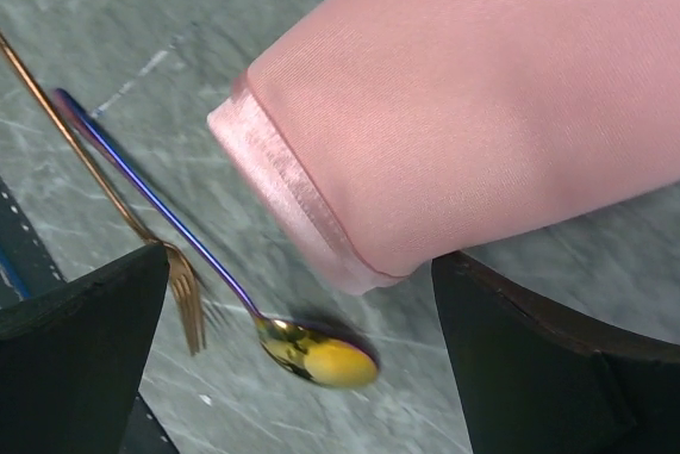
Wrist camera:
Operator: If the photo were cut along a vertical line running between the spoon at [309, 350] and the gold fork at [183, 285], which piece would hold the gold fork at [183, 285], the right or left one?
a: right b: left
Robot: b
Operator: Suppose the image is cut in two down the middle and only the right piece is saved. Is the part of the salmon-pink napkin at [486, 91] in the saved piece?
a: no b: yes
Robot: b
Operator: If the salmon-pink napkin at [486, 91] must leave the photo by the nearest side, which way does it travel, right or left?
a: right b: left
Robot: a
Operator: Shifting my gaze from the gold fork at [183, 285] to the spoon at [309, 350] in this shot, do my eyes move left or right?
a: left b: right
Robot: b
